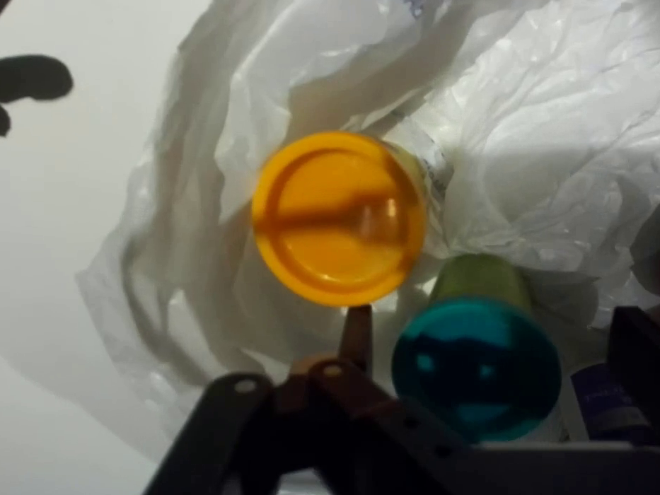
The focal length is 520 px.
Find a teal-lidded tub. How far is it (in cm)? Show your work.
Pixel: (477, 369)
Edge pixels: (423, 309), (558, 398)
Size in pixels = sqrt((558 - 423)^2 + (398 - 309)^2) = 162 px
Actual size: about 4.7 cm
Distance = focal length * actual size / size in pixels = 520 * 4.7 / 162 = 15.1 cm
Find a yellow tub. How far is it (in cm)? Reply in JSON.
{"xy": [338, 219], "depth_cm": 14.5}
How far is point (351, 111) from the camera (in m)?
0.153
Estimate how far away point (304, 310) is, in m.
0.204
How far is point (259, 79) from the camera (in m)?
0.132
